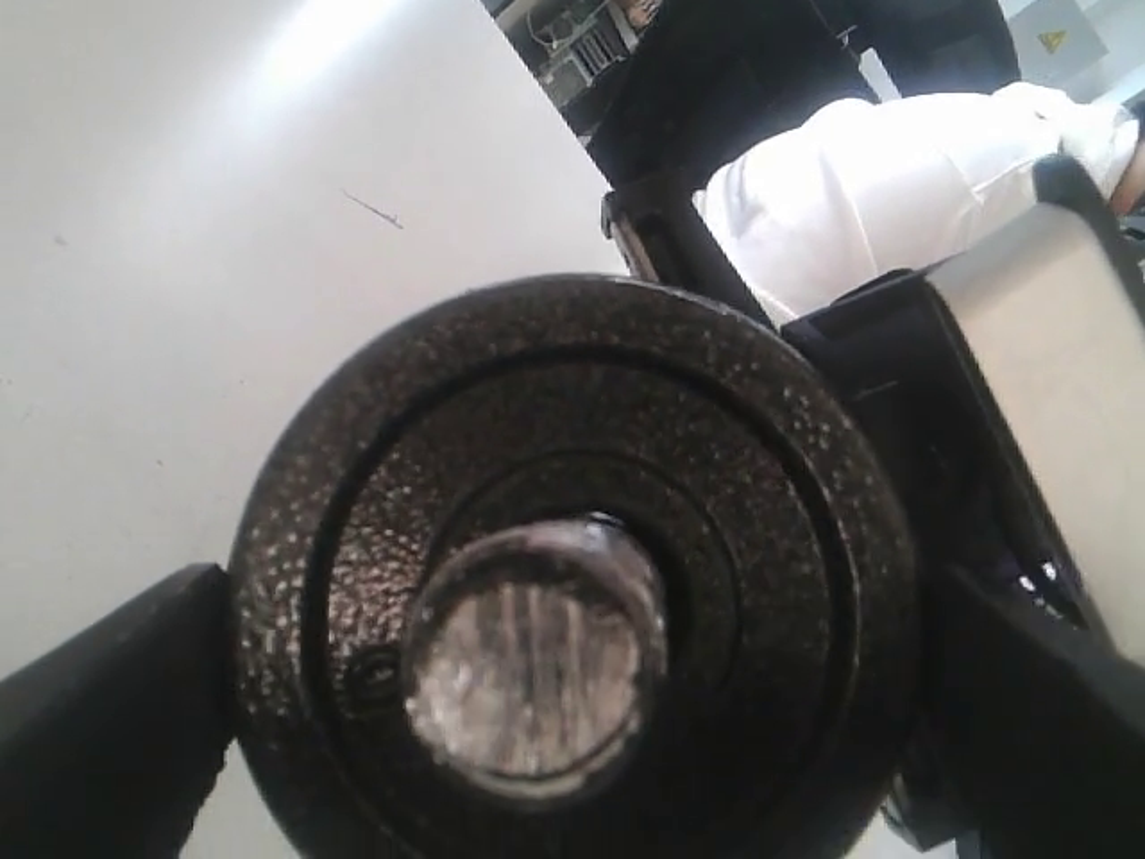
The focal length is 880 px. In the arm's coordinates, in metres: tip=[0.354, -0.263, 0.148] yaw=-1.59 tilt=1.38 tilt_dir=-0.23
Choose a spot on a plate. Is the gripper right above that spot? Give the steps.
Plate: at (591, 412)
Going straight down, the gripper lands at: (582, 624)
Error right in the image: about -0.018 m
Error up in the image: about 0.013 m
Image right, in the arm's axes = (cos(yaw), sin(yaw)) = (cos(-1.59), sin(-1.59)) = (-0.019, -1.000)
Image up, in the arm's axes = (-sin(yaw), cos(yaw)) = (1.000, -0.019)
Move = error right * image right + error up * image up = -0.018 * (-0.019, -1.000) + 0.013 * (1.000, -0.019) = (0.013, 0.018) m
Target = tip + move = (0.354, -0.263) + (0.013, 0.018) = (0.367, -0.245) m
Distance to move = sqrt(0.013^2 + 0.018^2) = 0.022 m
Lined up (within 0.02 m)? 0.022 >= 0.02, so no
